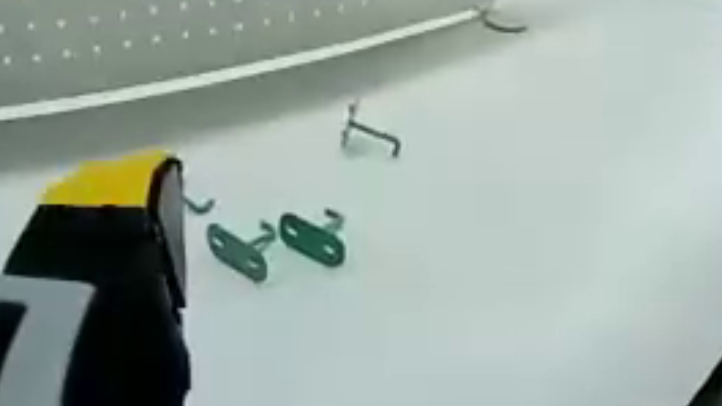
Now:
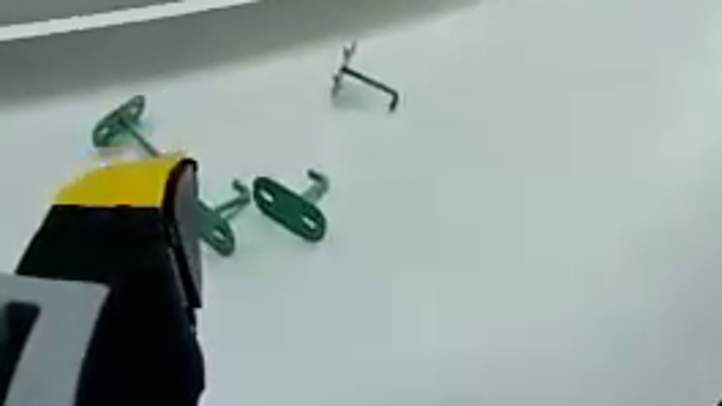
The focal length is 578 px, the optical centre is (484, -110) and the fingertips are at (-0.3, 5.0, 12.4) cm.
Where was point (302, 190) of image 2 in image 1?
[322, 224]
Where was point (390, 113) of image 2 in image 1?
[394, 159]
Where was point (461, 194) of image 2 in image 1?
[463, 223]
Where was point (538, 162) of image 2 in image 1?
[530, 192]
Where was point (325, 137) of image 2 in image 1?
[339, 181]
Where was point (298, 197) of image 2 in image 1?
[319, 230]
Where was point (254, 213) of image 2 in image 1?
[281, 247]
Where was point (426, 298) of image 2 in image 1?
[436, 310]
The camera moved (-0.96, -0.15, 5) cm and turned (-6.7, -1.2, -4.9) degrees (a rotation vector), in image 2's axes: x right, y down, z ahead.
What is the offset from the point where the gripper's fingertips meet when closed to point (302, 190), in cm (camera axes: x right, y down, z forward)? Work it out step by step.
Match in image 1: (322, 224)
Lens distortion: too large to triangulate
Depth by eye ≈ 27.0 cm
Right of the camera ≈ -9.8 cm
Down from the camera ≈ 16.1 cm
Offset = (right, down, depth) - fingertips = (-9.8, 16.1, 27.0) - (-0.3, 5.0, 12.4) = (-9.5, 11.1, 14.6) cm
Would closing now pinch that exact spot? no
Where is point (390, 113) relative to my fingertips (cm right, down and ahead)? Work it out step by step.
Match in image 1: (394, 159)
Lens distortion: too large to triangulate
Depth by eye ≈ 34.9 cm
Right of the camera ≈ -6.0 cm
Down from the camera ≈ 14.3 cm
Offset = (right, down, depth) - fingertips = (-6.0, 14.3, 34.9) - (-0.3, 5.0, 12.4) = (-5.7, 9.3, 22.5) cm
Would closing now pinch that exact spot? no
